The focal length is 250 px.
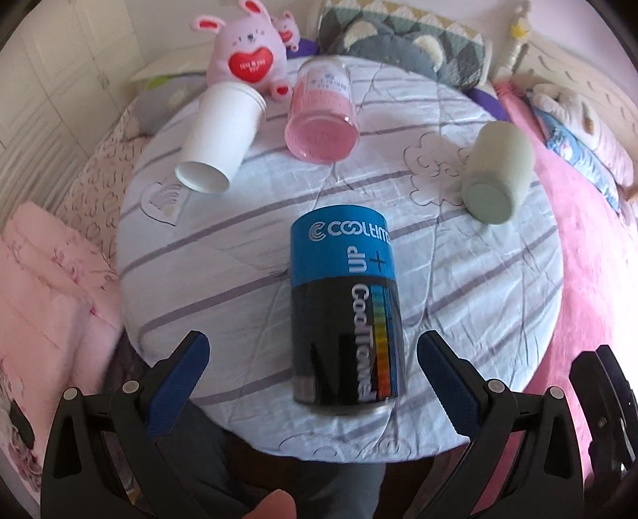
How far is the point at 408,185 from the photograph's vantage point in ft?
0.740

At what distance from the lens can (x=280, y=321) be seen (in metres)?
0.170

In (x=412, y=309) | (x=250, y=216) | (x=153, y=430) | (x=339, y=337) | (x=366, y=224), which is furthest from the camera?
(x=250, y=216)

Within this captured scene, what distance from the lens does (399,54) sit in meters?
0.608

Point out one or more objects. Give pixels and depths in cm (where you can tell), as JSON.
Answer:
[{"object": "white paper cup", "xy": [221, 136], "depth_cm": 17.8}, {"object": "pink glass jar", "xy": [322, 116]}, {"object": "pale green cup", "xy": [498, 173], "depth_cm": 16.8}, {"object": "striped cloth", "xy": [235, 277], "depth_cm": 18.1}, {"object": "pink plush rabbit", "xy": [247, 61], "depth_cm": 22.7}]

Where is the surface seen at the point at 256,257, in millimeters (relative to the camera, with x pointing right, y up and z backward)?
(-48, 2, -188)

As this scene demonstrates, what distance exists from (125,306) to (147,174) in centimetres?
14.7

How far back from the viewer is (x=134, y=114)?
2.700ft

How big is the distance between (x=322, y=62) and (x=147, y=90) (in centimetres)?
119.2

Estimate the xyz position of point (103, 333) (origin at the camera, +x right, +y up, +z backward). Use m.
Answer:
(-0.499, -0.173, -0.405)

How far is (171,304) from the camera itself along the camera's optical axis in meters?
0.170

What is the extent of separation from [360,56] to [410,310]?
883mm

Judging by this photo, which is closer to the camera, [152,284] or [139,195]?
[152,284]

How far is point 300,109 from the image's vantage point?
0.187 meters

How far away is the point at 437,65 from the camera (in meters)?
0.619

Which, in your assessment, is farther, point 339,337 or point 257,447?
point 257,447

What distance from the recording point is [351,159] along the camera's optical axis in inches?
9.29

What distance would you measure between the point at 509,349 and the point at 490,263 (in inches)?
3.18
